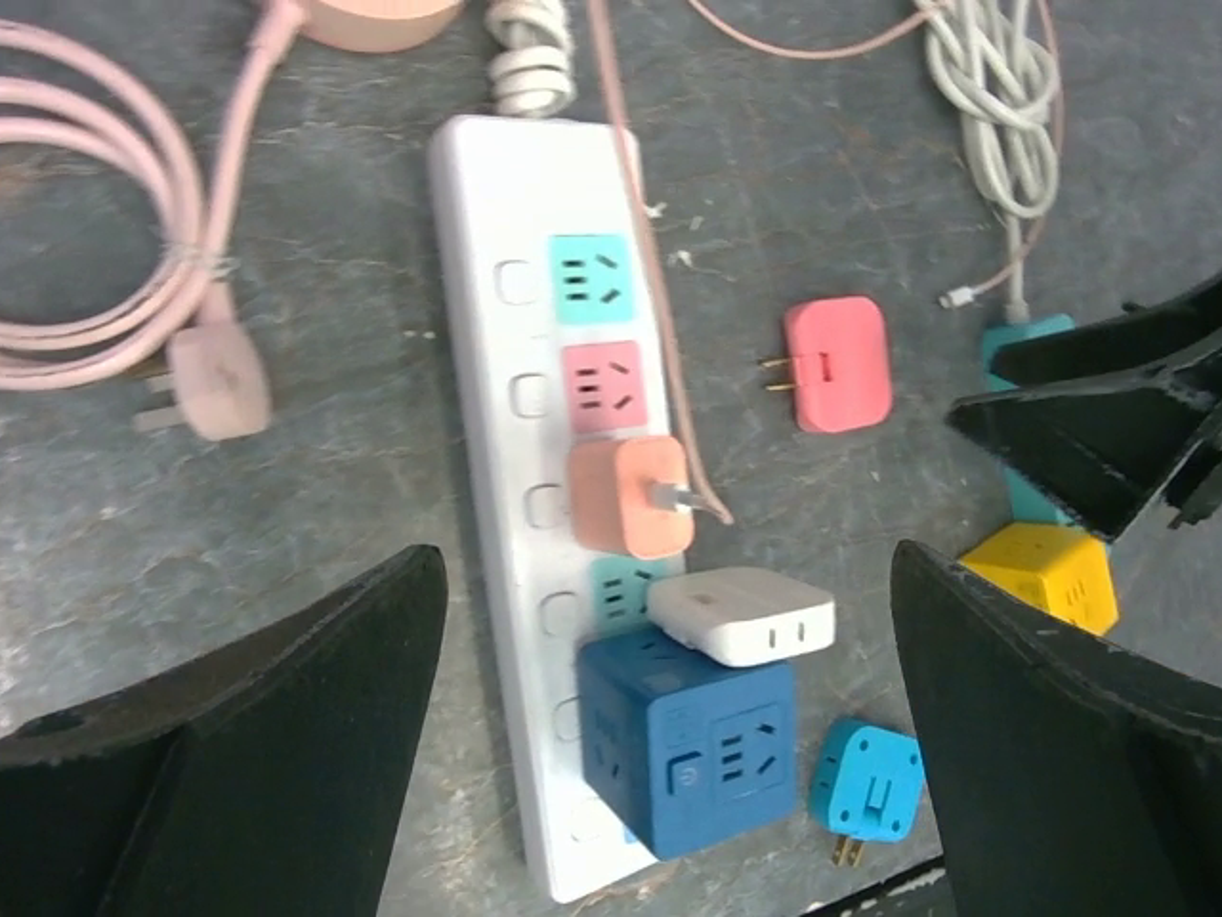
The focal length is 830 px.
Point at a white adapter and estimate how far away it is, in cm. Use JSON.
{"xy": [741, 616], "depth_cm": 28.8}
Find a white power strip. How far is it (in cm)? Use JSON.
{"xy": [485, 383], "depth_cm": 29.9}
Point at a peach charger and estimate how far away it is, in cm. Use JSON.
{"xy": [627, 493], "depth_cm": 28.2}
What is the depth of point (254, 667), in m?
0.090
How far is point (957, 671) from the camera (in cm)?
11.5
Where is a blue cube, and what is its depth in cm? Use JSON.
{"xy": [688, 747], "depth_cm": 27.4}
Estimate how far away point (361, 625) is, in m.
0.107
